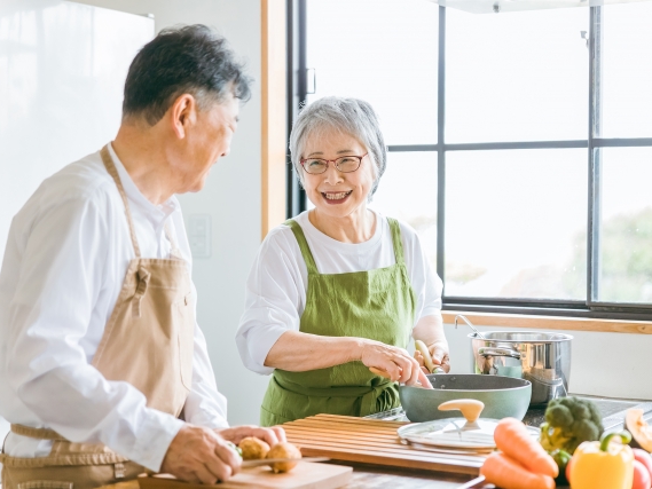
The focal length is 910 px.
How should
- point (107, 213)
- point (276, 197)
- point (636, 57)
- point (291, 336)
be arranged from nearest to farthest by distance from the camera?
1. point (107, 213)
2. point (291, 336)
3. point (636, 57)
4. point (276, 197)

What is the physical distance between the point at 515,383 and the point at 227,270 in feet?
5.85

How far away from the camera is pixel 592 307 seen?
9.62 feet

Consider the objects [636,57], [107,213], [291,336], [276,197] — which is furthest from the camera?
[276,197]

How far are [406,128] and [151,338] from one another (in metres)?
2.01

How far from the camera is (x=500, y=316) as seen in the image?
2.96 metres

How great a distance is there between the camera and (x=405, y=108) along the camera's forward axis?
10.9ft

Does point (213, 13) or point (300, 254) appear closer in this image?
point (300, 254)

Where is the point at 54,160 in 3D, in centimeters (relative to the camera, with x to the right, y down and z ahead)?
(-82, -25, 275)

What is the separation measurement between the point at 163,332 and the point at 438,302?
1.16m

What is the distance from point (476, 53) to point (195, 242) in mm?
1269

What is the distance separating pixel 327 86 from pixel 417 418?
1950mm

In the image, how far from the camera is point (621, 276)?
114 inches

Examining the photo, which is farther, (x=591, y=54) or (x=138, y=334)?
(x=591, y=54)

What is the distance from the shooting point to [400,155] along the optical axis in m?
3.31

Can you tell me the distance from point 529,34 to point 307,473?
2.09 m

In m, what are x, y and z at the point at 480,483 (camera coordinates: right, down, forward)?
(0.23, 0.35, 1.35)

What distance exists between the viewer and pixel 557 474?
4.33 ft

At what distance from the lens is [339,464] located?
1550 millimetres

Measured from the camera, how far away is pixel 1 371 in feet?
4.40

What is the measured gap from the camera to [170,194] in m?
1.54

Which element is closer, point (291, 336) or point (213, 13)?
point (291, 336)

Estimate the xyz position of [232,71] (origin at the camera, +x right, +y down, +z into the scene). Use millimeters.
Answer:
(-157, -289, 1527)
